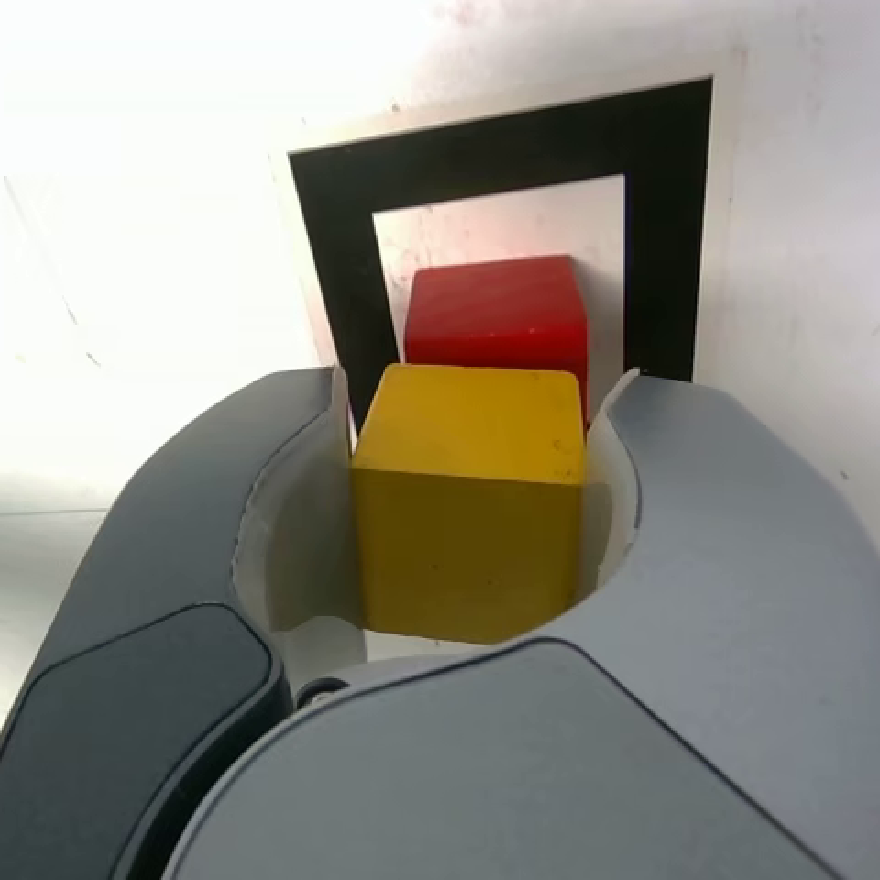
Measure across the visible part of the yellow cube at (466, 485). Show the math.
Physical span ≈ 5.1 cm
Opposite edges: (460, 640), (472, 369)
Span in the image = √((472 − 460)² + (640 − 369)²) = 271 px
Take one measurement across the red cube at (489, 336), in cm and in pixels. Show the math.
Physical span ≈ 3.8 cm
Opposite edges: (406, 336), (587, 336)
Span in the image = 587 − 406 = 181 px
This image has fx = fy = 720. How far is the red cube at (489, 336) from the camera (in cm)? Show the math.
Depth = focal length × physical span / span in the image = 720 × 3.8 / 181 = 15.1 cm
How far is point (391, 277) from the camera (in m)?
0.192
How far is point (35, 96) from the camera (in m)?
0.178
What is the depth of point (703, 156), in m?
0.163
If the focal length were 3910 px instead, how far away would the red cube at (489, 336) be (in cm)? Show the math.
Depth = focal length × physical span / span in the image = 3910 × 3.8 / 181 = 82.1 cm
